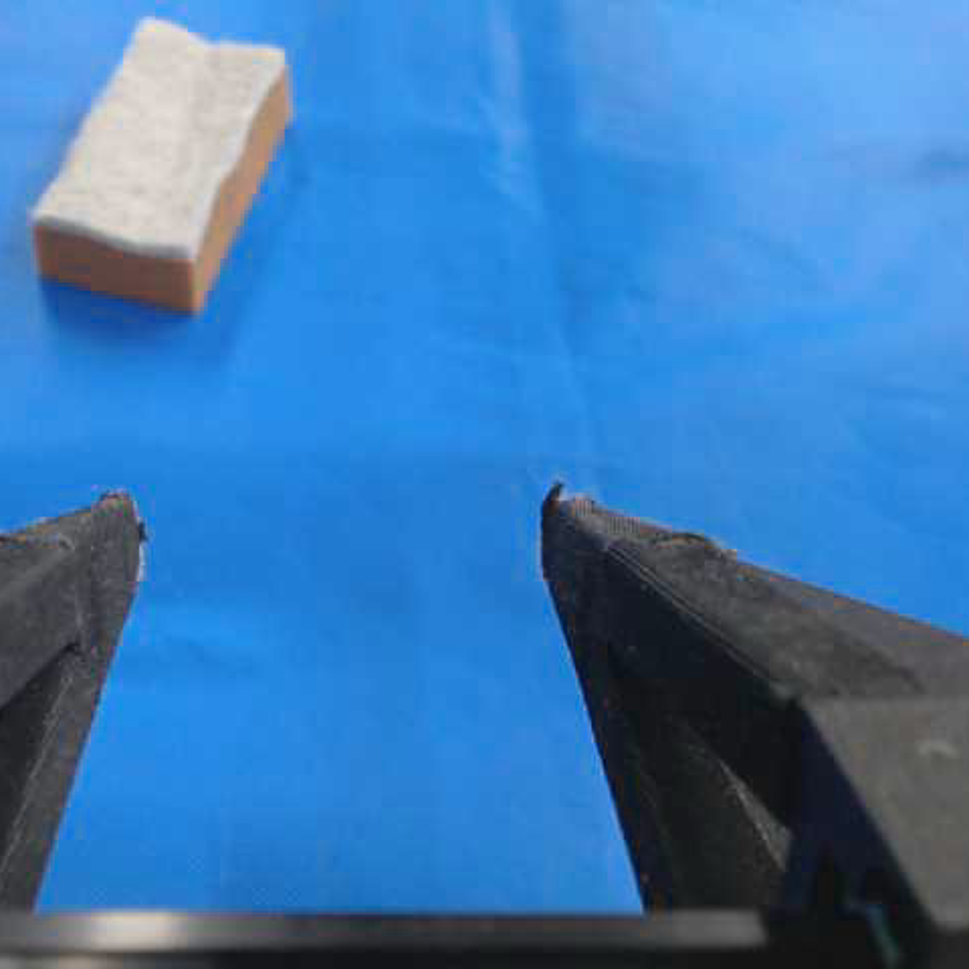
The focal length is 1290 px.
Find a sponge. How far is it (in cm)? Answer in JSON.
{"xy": [140, 212], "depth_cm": 40.3}
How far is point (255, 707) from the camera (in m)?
0.34
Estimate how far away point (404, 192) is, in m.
0.46
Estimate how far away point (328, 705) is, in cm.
33.7
